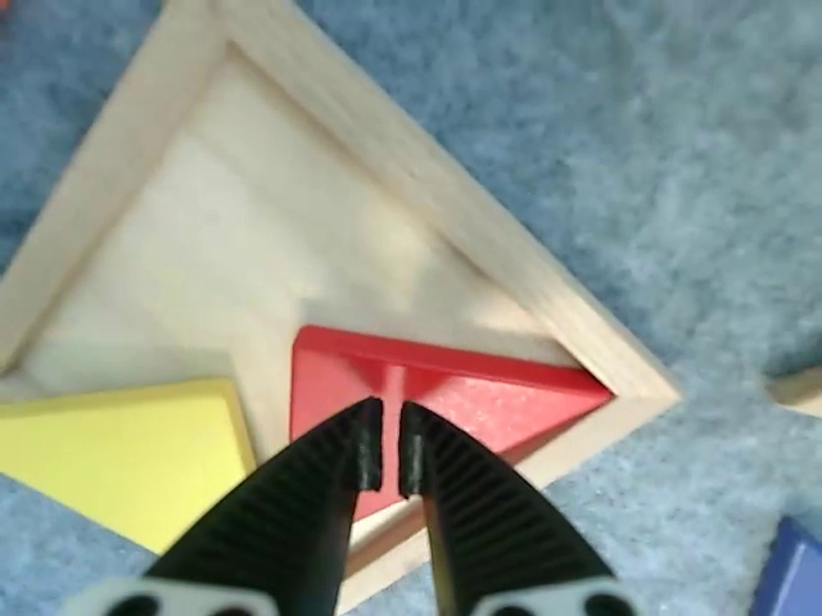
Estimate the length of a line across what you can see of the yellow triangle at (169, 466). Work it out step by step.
Real size ≈ 6.0 cm
Opposite edges: (28, 484), (252, 457)
Apparent size = √((252 - 28)² + (484 - 457)²) = 226 px
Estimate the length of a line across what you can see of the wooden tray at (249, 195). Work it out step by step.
Real size ≈ 10.6 cm
Opposite edges: (62, 181), (597, 302)
Apparent size = √((597 - 62)² + (302 - 181)²) = 549 px
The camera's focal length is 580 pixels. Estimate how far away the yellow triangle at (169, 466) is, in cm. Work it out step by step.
Depth = focal length · real size / apparent size = 580 · 6.0 / 226 = 15.4 cm
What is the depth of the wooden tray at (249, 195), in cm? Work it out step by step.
Depth = focal length · real size / apparent size = 580 · 10.6 / 549 = 11.2 cm
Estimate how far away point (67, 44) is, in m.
0.106
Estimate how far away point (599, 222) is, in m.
0.115
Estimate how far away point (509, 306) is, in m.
0.122
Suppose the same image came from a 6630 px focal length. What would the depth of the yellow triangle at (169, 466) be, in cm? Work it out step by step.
Depth = focal length · real size / apparent size = 6630 · 6.0 / 226 = 176.0 cm
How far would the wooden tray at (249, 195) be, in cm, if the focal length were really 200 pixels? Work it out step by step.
Depth = focal length · real size / apparent size = 200 · 10.6 / 549 = 3.9 cm
